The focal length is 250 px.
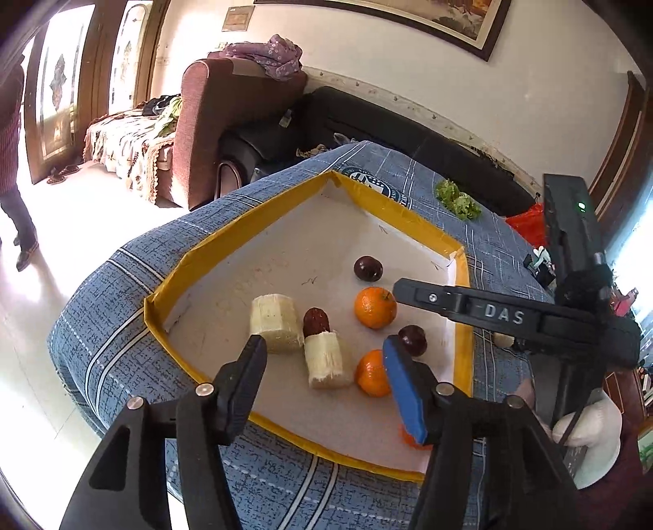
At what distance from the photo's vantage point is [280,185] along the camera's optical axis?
33.2cm

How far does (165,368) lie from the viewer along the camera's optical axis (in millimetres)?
127

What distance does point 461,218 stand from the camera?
50.9 cm

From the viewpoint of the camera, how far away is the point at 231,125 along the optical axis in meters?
1.124

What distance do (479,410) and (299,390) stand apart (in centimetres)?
12.1

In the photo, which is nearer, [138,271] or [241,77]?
[138,271]

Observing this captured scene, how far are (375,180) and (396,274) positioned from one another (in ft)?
0.855

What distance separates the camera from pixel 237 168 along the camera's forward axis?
3.959 feet

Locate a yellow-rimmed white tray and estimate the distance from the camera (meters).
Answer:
[229,241], 0.197 meters

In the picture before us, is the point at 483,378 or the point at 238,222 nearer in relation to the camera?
the point at 238,222

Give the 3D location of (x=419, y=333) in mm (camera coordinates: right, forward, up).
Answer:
(80, 201, -51)

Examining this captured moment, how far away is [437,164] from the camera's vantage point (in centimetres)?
134.1

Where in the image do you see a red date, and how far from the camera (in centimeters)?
[316,320], 18.6 centimeters

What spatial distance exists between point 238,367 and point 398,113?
1853mm

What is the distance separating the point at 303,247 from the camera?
259 millimetres

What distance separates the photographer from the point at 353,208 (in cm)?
35.5

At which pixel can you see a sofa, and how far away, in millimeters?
[229,122], 1099 millimeters

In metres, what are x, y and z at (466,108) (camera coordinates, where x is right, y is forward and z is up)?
(0.962, 1.234, 1.138)

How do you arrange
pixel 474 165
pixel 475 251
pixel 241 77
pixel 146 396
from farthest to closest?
pixel 474 165
pixel 241 77
pixel 475 251
pixel 146 396

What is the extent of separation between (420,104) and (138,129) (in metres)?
1.992

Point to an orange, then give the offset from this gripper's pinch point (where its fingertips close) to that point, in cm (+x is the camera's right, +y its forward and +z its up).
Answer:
(375, 307), offset (4.1, 7.3, 0.8)
